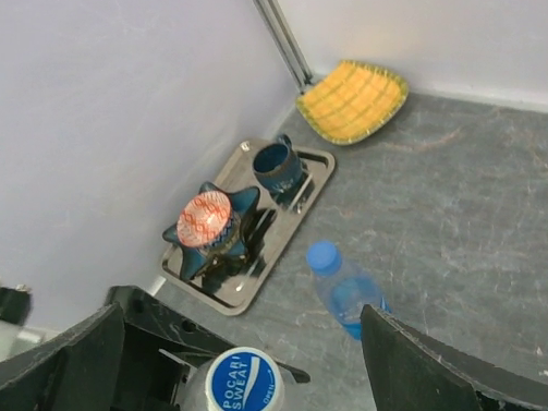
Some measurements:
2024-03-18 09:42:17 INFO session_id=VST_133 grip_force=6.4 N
<question>What lateral offset do the fingertips have to make up to be aligned with the blue cap near [323, 257], in inches?</question>
<answer>Right 3.1 inches.</answer>
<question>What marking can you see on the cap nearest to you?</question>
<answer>White lettering on a blue circle</answer>
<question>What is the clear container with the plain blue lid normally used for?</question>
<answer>Holding drinking water</answer>
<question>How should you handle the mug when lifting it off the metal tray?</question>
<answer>Grip it firmly by the handle or body and lift it straight up, so it doesn't knock the dishes next to it.</answer>
<question>my fingertips and the blue bottle near [348, 295]: how far apart, in inches?</question>
<answer>About 13.1 inches.</answer>
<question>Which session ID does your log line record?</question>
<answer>The log line records the session ID VST_133.</answer>
<question>Estimate depth: the white-and-blue cap near [242, 390]. I need it in inches.</question>
<answer>About 6.5 inches.</answer>
